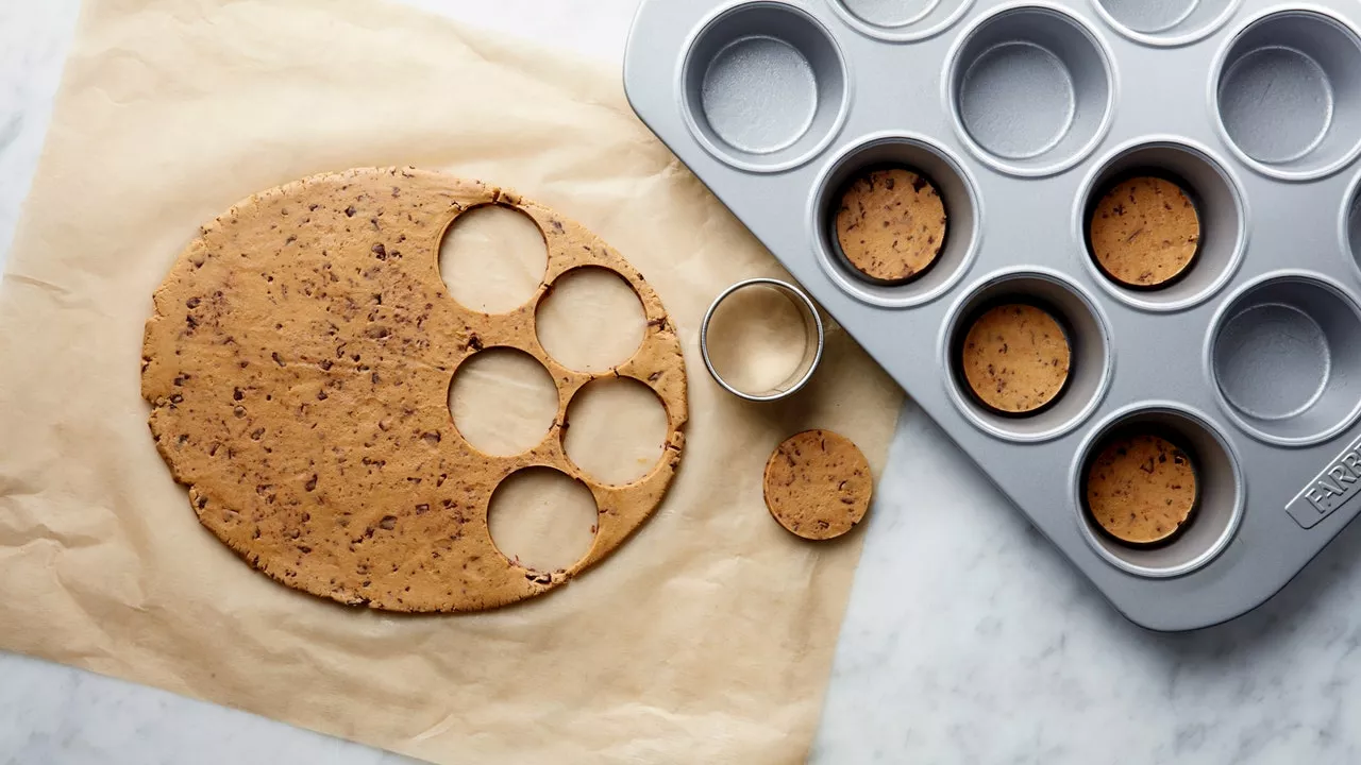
A string stretched from the metal round cookie cutter @ column 808, row 349 to the spot at column 580, row 123 would measure 14.3cm.
The camera is separated from the metal round cookie cutter by 49.8cm.
As the crow flies, the circular hole in dough @ column 502, row 402 to the spot at column 390, row 655 is 12.2cm.
The camera's distance to the tan cookie dough @ column 366, row 392 comes out to 50.3cm.
Between the spot at column 604, row 425 and the tan cookie dough @ column 366, row 392, the distance is 10.5cm.
The depth at the circular hole in dough @ column 502, row 402 is 50.8cm.
The range from the camera to the spot at column 604, row 425 is 50.9cm.
The spot at column 636, row 352 is at a depth of 50.9cm.
